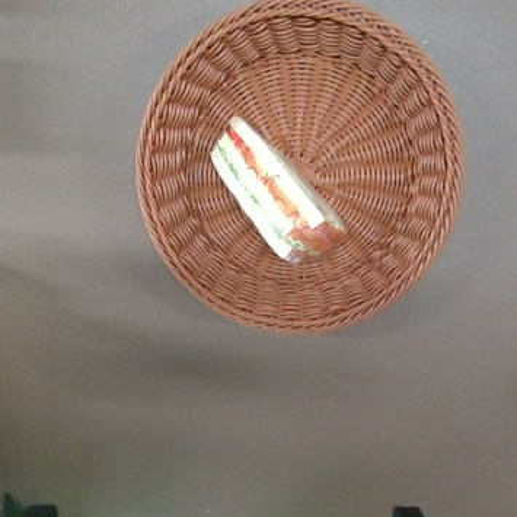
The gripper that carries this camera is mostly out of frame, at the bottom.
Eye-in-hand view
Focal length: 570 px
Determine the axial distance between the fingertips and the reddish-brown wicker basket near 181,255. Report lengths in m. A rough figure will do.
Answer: Ignoring sideways offset, the reddish-brown wicker basket near 181,255 is ahead of the fingertips along the approach axis by 0.40 m.
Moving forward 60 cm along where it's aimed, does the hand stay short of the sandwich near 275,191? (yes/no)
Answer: no
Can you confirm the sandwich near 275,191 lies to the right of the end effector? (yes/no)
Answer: yes
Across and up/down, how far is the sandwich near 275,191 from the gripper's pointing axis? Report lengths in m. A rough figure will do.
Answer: The sideways and vertical offset from the gripper's axis to the sandwich near 275,191 is 0.02 m to the right and 0.12 m up.
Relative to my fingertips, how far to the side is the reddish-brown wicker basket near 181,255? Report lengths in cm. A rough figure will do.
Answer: I need to move sideways to line up with the reddish-brown wicker basket near 181,255, and the move is 7 cm to the left.
